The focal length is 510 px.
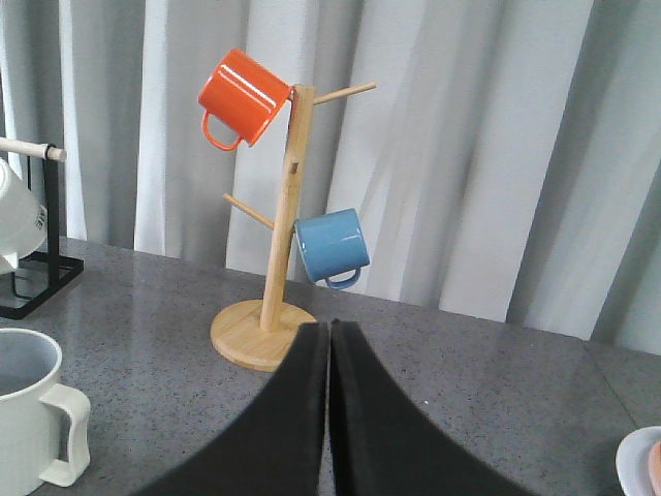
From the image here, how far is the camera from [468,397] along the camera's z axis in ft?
1.835

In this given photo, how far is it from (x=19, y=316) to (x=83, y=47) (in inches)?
13.20

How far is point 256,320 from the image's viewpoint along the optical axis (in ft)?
1.990

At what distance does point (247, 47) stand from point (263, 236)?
0.822 ft

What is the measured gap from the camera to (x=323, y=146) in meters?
0.701

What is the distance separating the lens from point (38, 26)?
0.662 metres

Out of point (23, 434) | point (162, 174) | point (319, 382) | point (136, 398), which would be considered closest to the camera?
point (319, 382)

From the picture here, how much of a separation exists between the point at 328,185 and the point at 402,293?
191mm

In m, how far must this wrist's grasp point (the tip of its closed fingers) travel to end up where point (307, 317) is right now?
0.520

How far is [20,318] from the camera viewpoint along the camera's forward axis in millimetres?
551

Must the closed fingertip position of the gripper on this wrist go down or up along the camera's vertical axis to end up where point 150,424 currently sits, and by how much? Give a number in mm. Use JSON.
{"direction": "down", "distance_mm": 133}

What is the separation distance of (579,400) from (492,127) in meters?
0.338

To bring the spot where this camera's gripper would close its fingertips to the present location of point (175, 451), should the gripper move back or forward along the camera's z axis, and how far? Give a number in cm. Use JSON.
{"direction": "forward", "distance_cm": 31.1}

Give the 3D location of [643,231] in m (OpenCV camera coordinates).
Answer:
(0.426, -0.005, 0.689)

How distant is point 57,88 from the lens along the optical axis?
698mm

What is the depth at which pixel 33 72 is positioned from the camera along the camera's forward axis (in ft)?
2.231

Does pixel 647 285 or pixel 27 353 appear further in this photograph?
pixel 647 285

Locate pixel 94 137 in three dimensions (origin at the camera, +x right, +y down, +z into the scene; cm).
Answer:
(-31.7, -13.4, 69.9)

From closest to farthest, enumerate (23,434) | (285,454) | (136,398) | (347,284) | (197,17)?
(285,454), (23,434), (136,398), (347,284), (197,17)

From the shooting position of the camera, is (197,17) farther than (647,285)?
No

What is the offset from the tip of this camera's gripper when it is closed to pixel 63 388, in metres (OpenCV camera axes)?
(-0.186, 0.074, 0.241)

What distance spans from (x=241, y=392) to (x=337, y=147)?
351 millimetres

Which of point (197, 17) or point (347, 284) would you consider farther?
point (197, 17)

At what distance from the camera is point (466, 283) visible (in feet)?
2.357

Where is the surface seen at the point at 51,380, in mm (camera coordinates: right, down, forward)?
(-189, 99, 351)

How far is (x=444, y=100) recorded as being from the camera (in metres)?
0.632

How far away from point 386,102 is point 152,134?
0.307 metres
